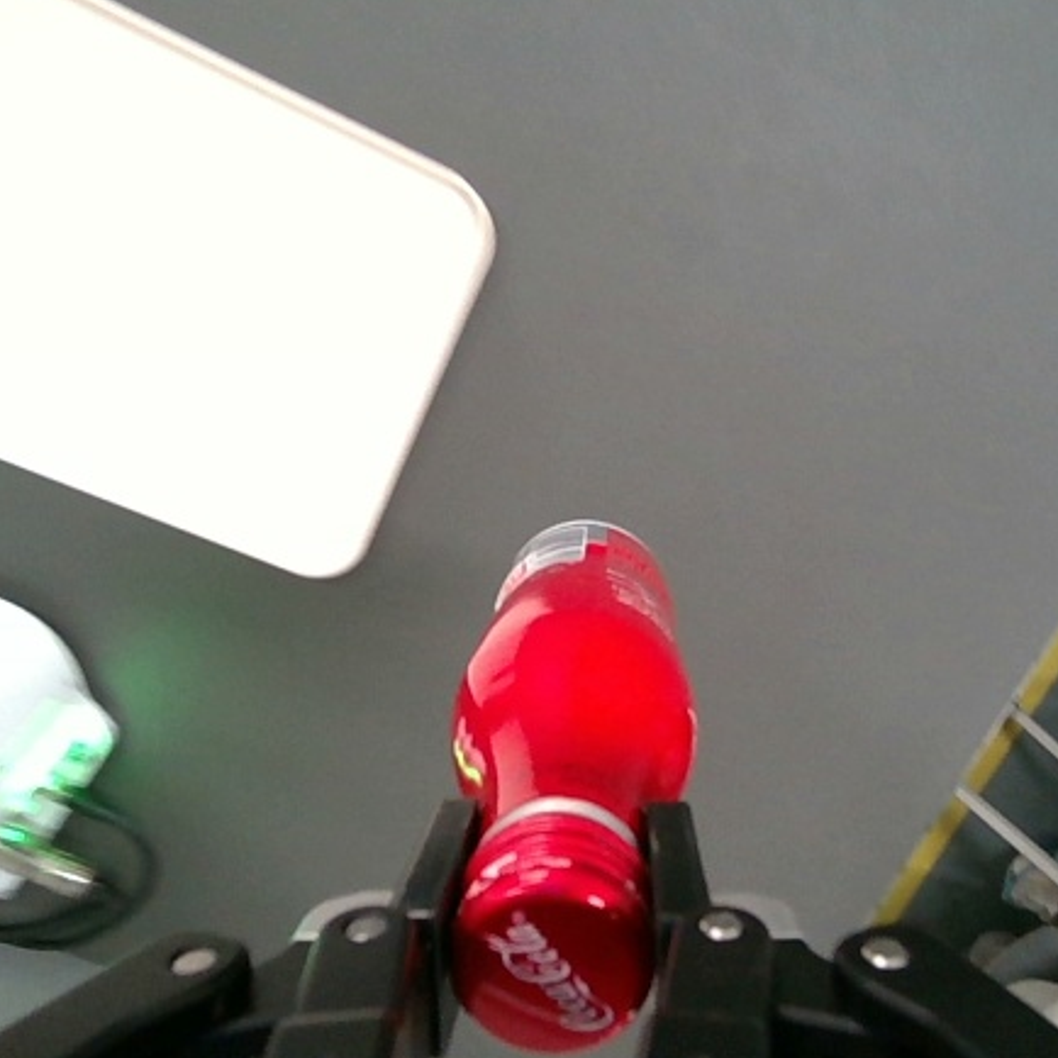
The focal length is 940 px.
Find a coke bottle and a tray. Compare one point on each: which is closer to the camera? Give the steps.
Coke bottle: at (569, 764), depth ≈ 15.4 cm
Tray: at (115, 259), depth ≈ 52.7 cm
Comparison: 15.4 < 52.7
Closer: coke bottle
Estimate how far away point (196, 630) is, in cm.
60.4
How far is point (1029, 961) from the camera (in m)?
1.425
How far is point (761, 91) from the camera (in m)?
0.548
